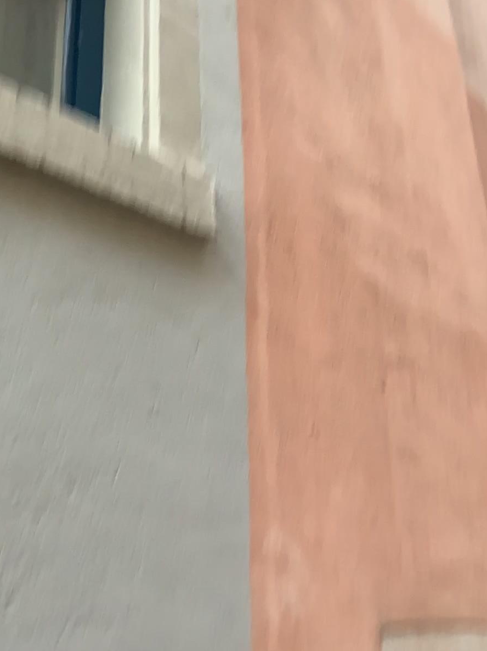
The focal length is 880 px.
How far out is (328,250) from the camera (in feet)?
7.34

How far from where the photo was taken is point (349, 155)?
2.47 meters

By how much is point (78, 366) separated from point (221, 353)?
14.4 inches

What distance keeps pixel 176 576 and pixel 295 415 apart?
0.49m

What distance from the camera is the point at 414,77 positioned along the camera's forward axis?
305 centimetres

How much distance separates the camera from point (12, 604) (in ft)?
4.50

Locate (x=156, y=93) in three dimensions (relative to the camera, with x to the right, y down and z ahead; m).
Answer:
(-0.19, -0.50, 1.92)

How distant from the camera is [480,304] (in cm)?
293

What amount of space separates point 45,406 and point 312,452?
27.2 inches

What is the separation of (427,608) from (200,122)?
4.23 ft

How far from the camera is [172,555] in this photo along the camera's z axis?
63.5 inches

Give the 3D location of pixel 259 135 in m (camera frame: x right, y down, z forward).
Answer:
(0.04, -0.46, 2.14)

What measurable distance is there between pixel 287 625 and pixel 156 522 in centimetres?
38

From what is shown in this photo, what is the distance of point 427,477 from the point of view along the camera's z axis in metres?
2.33

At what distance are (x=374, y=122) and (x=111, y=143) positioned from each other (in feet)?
3.76

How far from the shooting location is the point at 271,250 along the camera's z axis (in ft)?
6.72

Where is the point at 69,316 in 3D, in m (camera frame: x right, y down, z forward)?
(-0.31, -0.02, 1.58)

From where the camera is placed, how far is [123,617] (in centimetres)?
150
